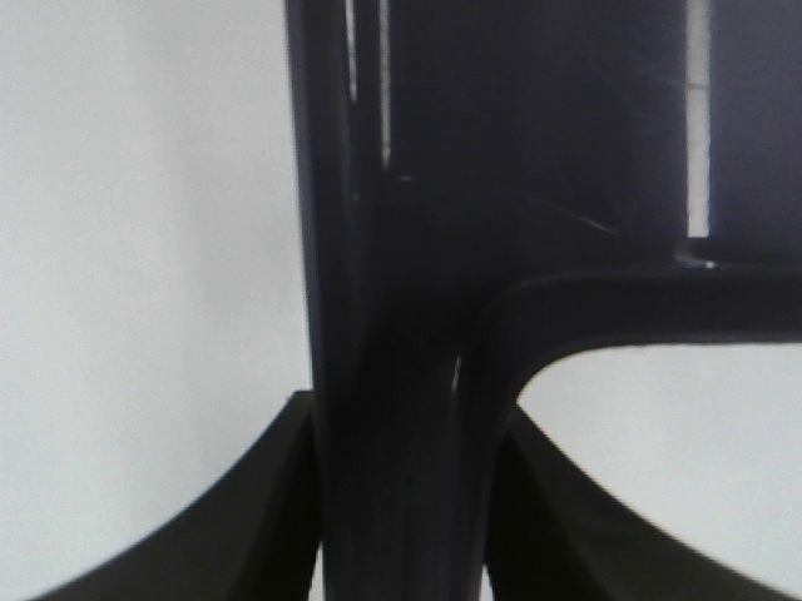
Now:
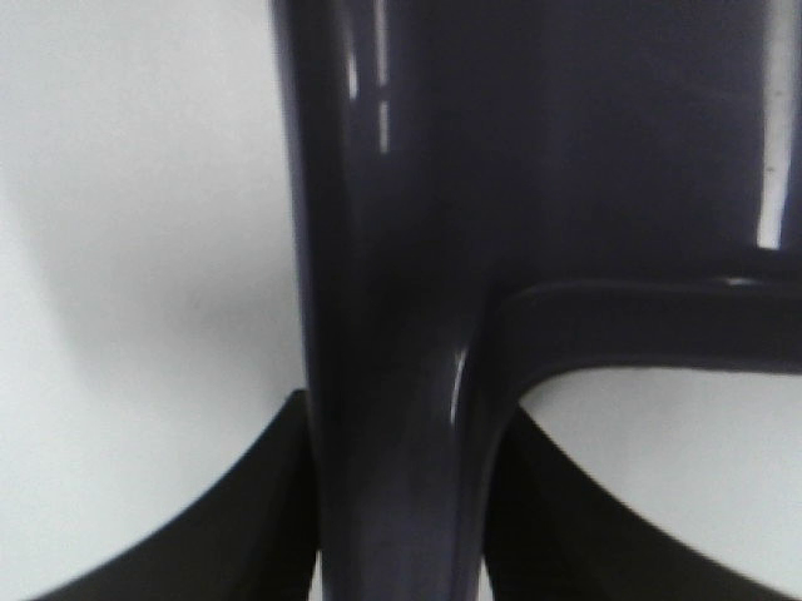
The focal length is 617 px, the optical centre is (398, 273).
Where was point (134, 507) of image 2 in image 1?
[194, 484]
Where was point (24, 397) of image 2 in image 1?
[140, 408]
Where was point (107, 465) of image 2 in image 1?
[182, 453]
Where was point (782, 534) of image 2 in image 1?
hidden
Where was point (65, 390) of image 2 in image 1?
[167, 403]
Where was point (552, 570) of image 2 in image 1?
on the gripper
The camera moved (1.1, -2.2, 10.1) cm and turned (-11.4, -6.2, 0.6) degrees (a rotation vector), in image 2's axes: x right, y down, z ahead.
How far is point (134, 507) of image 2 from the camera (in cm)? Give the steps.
In image 1: (194, 484)
Lens distortion: small
Corrected for the turn = (194, 484) rotated by (11.4, 6.2, -0.6) degrees = (275, 352)
Parallax in y = 352 - 507 = -155 px
Pixels from centre = 352 - 273 = 79 px
Depth = (focal length × move down - pixels from centre × move ahead) / parallax = (617 × (-2.2) - 79 × 10.1) / (-155) = (-1357.4 - 797.9) / (-155) = -2155.3 / (-155) = 13.9 cm
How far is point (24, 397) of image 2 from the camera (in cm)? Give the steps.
In image 1: (140, 408)
Lens distortion: small
Corrected for the turn = (140, 408) rotated by (11.4, 6.2, -0.6) degrees = (221, 283)
Parallax in x = 221 - 24 = 197 px
Pixels from centre = 221 - 398 = -177 px
Depth = (focal length × move right - pixels from centre × move ahead) / parallax = (617 × 1.1 - (-177) × 10.1) / 197 = (678.7 - (-1787.7)) / 197 = 2466.4 / 197 = 12.5 cm
